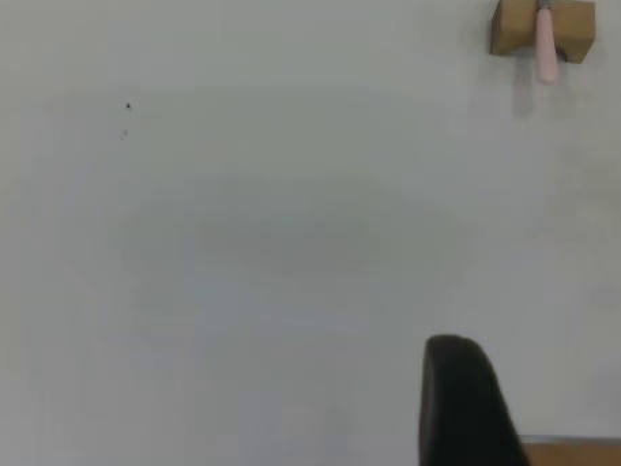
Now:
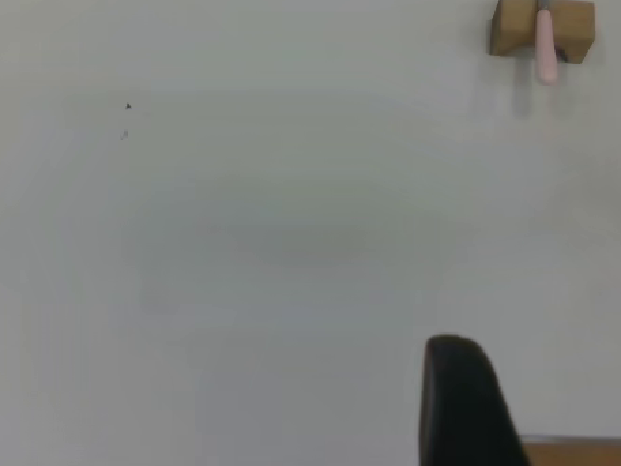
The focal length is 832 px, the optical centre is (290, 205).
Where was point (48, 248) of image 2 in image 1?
[46, 248]
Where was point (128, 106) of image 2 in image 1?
[128, 107]
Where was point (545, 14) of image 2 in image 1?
[545, 13]
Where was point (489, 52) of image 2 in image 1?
[489, 51]
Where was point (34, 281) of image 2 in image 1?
[33, 280]
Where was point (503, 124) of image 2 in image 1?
[503, 124]
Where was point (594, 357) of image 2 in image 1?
[594, 358]
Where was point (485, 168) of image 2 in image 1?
[485, 168]
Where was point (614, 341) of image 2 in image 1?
[614, 341]
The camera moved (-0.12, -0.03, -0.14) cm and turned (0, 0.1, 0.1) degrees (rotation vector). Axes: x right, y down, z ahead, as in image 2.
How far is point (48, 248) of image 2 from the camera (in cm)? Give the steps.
Same point in image 1: (46, 248)
Lens distortion: small
With the camera's turn undone = (46, 248) rotated by (0, -0.1, -0.1) degrees = (44, 248)
Shift in x = 44 - 48 = -4 px, too small to triangulate
Depth ≈ 50.9 cm
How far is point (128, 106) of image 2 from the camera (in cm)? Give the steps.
Same point in image 1: (128, 107)
Lens distortion: small
With the camera's turn undone = (128, 107) rotated by (0, -0.1, -0.1) degrees = (126, 107)
Shift in x = 126 - 128 = -2 px, too small to triangulate
Depth ≈ 55.3 cm
